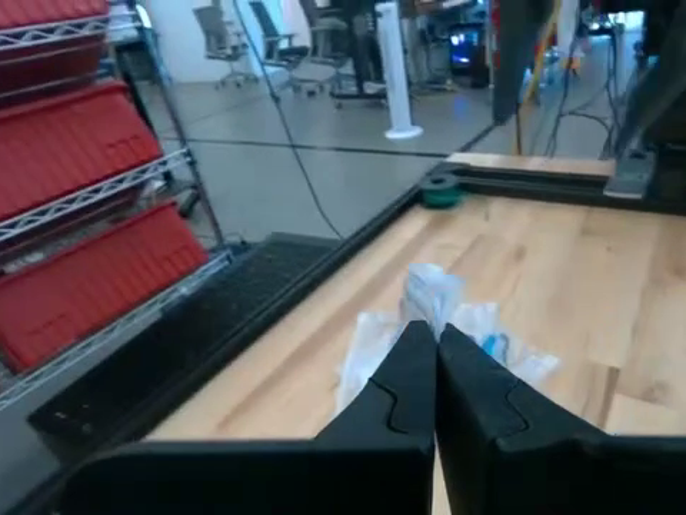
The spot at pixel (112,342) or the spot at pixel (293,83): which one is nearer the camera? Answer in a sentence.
That's the spot at pixel (112,342).
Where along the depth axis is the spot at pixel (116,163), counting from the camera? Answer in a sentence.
The spot at pixel (116,163) sits about 1.25 metres away.
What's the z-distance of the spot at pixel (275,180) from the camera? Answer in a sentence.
It's 3.16 metres away.
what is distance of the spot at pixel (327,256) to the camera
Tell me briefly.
Roughly 0.64 metres from the viewpoint.
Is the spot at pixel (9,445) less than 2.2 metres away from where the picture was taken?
Yes
